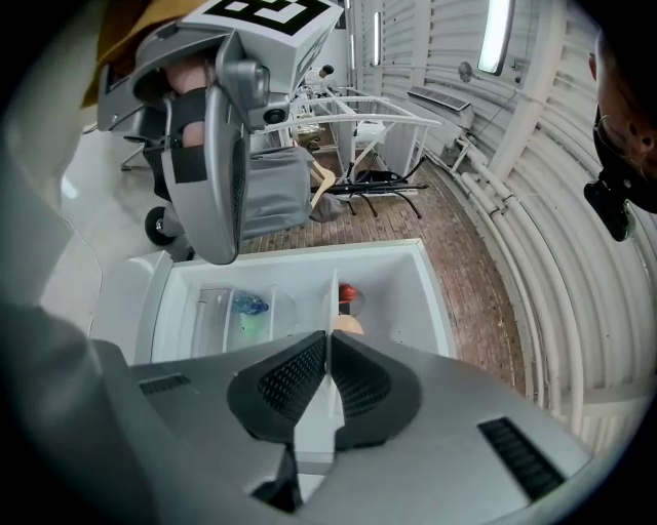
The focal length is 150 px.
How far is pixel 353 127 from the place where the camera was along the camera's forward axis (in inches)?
30.17

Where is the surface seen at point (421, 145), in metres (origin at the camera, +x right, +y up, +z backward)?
(0.664, 0.825, -0.867)

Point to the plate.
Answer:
(331, 309)

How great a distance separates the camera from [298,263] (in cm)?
39.6

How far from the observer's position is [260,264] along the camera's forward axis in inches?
15.51

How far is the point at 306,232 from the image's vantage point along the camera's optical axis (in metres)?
1.163

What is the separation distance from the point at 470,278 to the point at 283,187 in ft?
4.224

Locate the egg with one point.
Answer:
[348,325]

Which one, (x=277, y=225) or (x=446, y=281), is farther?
(x=446, y=281)

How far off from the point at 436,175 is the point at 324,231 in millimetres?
1475

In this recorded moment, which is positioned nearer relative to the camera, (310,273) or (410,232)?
(310,273)

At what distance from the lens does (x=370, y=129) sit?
2.950 ft

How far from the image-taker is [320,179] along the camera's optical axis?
703 millimetres

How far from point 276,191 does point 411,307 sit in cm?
67.0

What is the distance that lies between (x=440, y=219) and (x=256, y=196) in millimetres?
1351

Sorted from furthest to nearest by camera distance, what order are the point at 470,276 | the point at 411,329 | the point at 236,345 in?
the point at 470,276, the point at 236,345, the point at 411,329

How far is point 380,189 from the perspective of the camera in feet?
2.272

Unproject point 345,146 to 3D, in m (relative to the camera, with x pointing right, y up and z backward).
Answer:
(0.132, 0.910, -1.076)

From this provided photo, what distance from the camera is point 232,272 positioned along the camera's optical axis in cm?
41.9
